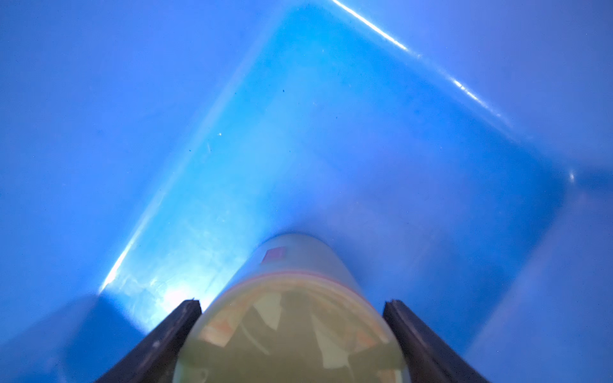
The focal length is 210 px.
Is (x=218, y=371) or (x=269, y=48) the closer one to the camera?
(x=218, y=371)

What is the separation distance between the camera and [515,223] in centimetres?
14.8

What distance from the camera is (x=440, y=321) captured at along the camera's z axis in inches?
5.88

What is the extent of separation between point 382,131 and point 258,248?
11.6 centimetres

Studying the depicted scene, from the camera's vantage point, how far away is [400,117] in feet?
0.496

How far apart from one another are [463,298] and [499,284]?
0.085 ft

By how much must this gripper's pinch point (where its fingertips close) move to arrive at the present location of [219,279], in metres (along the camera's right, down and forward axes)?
(-0.057, 0.009, 0.060)

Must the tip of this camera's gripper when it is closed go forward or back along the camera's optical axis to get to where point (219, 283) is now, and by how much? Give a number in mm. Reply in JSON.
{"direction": "forward", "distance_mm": 60}

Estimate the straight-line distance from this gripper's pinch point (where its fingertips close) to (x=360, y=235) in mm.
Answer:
75

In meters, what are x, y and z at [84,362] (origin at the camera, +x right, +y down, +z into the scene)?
(-0.157, 0.117, 0.157)

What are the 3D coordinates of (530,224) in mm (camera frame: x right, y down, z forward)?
(161, 22, 148)

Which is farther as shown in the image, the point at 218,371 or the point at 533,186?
the point at 533,186

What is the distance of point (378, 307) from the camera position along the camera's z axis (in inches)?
5.97

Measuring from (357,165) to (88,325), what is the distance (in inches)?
8.84

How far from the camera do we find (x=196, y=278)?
6.13 inches

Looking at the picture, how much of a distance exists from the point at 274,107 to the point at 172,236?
0.114m

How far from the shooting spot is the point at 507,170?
14.9 cm

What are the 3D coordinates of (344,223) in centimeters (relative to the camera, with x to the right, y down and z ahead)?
(3.3, 2.2, 15.3)

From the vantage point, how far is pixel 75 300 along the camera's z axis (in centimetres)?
15.4

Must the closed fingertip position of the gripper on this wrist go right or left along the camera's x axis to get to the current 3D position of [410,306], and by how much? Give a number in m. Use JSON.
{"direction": "right", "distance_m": 0.079}

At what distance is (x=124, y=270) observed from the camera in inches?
6.19

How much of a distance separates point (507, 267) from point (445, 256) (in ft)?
0.138

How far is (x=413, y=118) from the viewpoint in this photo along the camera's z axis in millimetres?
151
